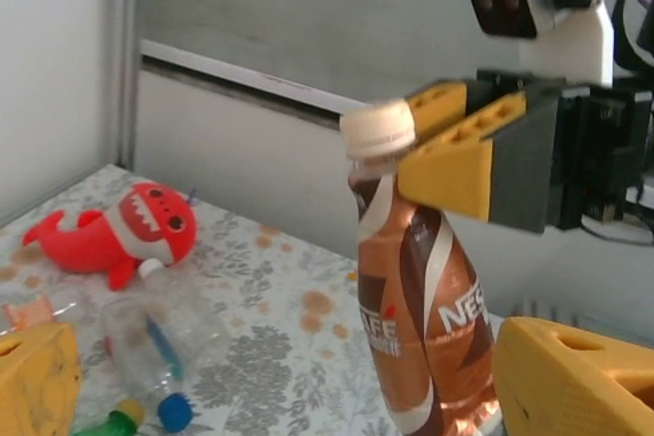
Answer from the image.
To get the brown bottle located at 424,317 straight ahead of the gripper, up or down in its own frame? down
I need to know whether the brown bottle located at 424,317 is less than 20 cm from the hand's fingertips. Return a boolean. true
